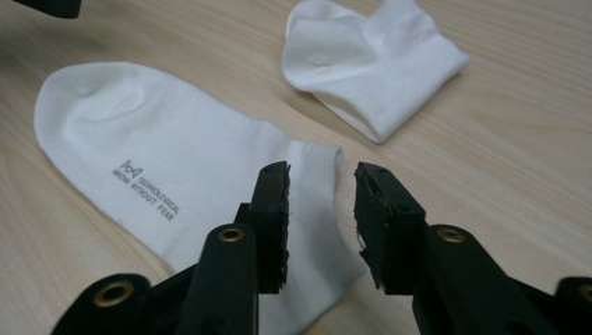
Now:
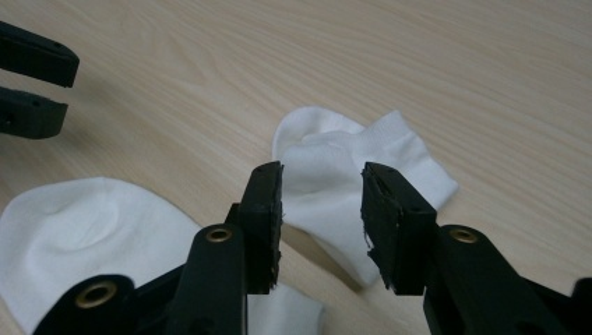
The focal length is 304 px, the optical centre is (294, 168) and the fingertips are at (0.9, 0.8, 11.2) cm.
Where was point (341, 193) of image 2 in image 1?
[353, 65]
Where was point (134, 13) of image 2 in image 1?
out of view
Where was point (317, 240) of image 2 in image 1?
[331, 107]
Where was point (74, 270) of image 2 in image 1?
[109, 133]
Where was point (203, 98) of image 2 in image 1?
[218, 8]
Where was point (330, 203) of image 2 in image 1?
[343, 73]
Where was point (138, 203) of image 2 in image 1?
[162, 82]
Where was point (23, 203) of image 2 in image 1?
[57, 80]
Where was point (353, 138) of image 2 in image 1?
[363, 20]
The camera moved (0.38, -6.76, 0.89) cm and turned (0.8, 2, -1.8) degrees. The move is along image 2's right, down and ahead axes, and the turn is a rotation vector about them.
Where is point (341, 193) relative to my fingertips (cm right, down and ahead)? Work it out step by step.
Same point in image 1: (353, 65)
Lens distortion: small
Without the rotation = (353, 65) rotated by (-0.8, -2, 1.8) degrees = (345, 72)
Disparity in y = 72 - 193 = -121 px
Pixels from centre = 72 - 168 = -96 px
Depth = (focal length * move down - pixels from centre * move ahead) / disparity = (304 * (-6.76) - (-96) * 0.89) / (-121) = (-2055.04 - (-85.44)) / (-121) = -1969.6 / (-121) = 16.3 cm
Right of the camera = (x - centre x) * depth / focal length = (341 - 294) * 16.3 / 304 = 2.5 cm
Down from the camera = (y - centre y) * depth / focal length = (193 - 168) * 16.3 / 304 = 1.3 cm
Offset = (right, down, depth) - fingertips = (2.5, 1.3, 16.3) - (0.9, 0.8, 11.2) = (1.6, 0.5, 5.1) cm
Would the fingertips close on that exact spot? no
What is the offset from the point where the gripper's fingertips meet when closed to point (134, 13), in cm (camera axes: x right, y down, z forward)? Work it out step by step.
Same point in image 1: out of view, so can't triangulate
Depth by eye: about 26.6 cm
Right of the camera: about -14.2 cm
Down from the camera: about -13.7 cm
Offset = (right, down, depth) - fingertips = (-14.2, -13.7, 26.6) - (0.9, 0.8, 11.2) = (-15.1, -14.5, 15.4) cm
Would the fingertips close on that exact spot? no
